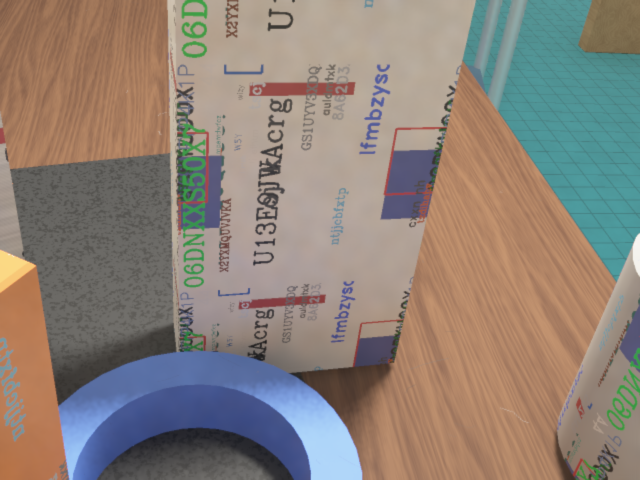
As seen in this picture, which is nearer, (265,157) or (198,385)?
(265,157)

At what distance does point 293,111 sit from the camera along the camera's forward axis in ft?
0.800

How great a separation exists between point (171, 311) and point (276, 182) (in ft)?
0.361

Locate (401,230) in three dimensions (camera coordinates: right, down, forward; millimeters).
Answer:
(30, -4, 284)

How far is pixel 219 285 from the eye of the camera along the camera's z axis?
0.921 ft

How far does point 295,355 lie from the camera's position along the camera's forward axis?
31.2 cm

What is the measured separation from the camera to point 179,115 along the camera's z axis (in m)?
0.236

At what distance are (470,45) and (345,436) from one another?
6.963ft

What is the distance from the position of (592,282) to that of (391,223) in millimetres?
162

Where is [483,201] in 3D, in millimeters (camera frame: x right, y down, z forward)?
(95, -22, 444)

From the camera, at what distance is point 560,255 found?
1.342ft

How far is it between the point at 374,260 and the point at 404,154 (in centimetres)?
4.7

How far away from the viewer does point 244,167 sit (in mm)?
252

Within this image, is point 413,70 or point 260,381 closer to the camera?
point 413,70

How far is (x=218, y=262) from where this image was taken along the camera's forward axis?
274mm

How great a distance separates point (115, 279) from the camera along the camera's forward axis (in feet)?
1.164

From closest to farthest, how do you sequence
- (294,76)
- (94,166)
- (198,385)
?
(294,76), (198,385), (94,166)

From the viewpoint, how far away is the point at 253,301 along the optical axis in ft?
0.949

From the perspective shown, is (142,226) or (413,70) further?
(142,226)

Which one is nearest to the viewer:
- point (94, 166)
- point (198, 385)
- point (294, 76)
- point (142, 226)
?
point (294, 76)

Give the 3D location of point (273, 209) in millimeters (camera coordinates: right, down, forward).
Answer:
(-16, -11, 265)

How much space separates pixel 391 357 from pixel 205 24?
6.56 inches

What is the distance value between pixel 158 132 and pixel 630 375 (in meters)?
0.318
